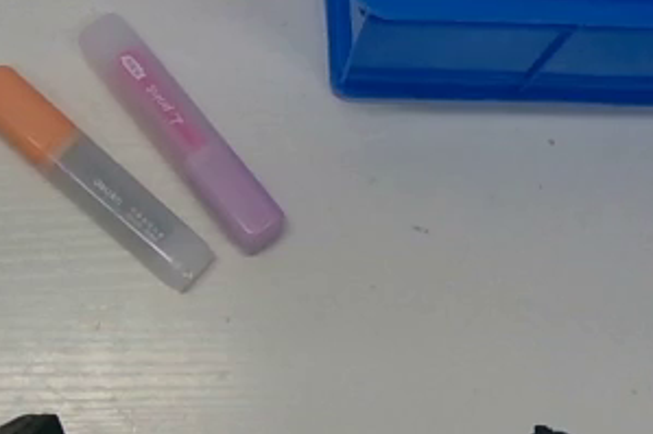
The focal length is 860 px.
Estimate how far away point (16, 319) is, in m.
0.351
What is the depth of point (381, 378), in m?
0.371
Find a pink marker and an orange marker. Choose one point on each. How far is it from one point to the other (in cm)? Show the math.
Pink marker: pixel (145, 88), depth ≈ 35.5 cm
Orange marker: pixel (5, 99), depth ≈ 34.3 cm
Offset in the image plane ≈ 5.4 cm
Depth offset = 35.5 - 34.3 = 1.2 cm
Distance = √(offset in the image plane² + depth offset²) = √(5.4² + 1.2²) = 5.5 cm
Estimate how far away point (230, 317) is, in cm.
36.4
